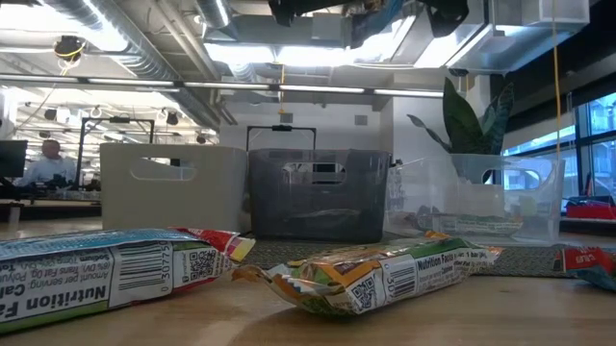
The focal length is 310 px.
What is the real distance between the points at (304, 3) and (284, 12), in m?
0.040
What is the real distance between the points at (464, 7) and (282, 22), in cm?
16.7
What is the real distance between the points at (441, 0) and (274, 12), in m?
0.160
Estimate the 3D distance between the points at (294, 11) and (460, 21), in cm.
15.6
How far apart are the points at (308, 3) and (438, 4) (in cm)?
14.7
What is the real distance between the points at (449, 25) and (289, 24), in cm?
15.1
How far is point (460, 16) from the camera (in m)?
0.280
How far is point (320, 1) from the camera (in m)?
0.238
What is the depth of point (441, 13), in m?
0.312
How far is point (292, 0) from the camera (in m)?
0.260
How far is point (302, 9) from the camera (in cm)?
24.9
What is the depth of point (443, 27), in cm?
29.6
